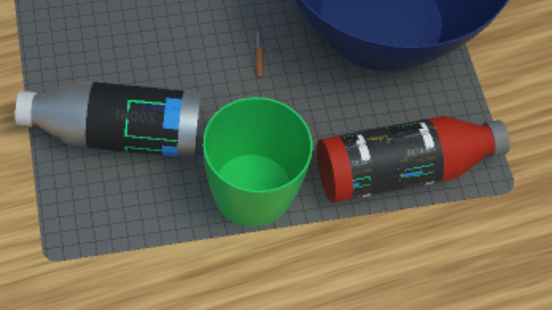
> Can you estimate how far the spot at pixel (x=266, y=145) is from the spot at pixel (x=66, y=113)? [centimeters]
Approximately 17.5 centimeters
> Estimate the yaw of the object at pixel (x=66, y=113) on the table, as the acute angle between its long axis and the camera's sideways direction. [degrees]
Approximately 4°
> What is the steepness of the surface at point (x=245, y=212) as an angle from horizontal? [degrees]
Approximately 82°
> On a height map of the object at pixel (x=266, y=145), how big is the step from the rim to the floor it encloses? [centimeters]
Approximately 7.8 centimeters
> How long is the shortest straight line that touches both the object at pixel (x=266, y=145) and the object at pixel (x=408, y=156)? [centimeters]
Approximately 1.8 centimeters
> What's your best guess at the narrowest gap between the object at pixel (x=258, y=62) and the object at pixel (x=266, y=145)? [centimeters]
Approximately 7.9 centimeters
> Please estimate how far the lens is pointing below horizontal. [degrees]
Approximately 61°
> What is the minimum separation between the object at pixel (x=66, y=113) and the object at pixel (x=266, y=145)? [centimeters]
Approximately 1.4 centimeters
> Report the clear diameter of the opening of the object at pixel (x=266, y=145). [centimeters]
Approximately 8.5 centimeters
